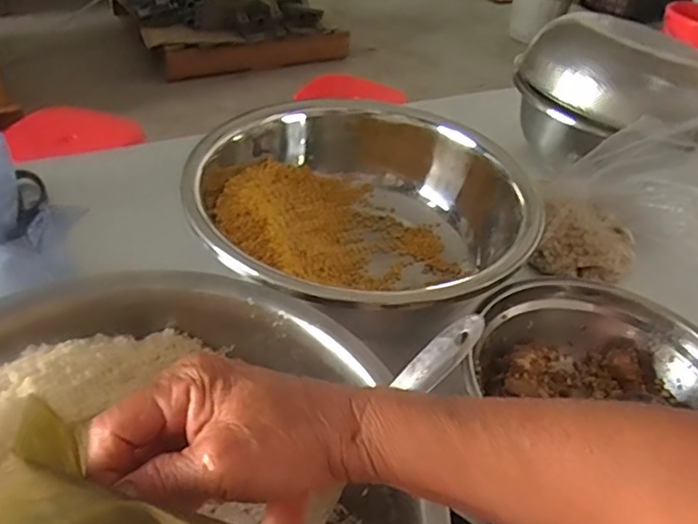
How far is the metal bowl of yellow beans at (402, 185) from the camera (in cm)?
62.0
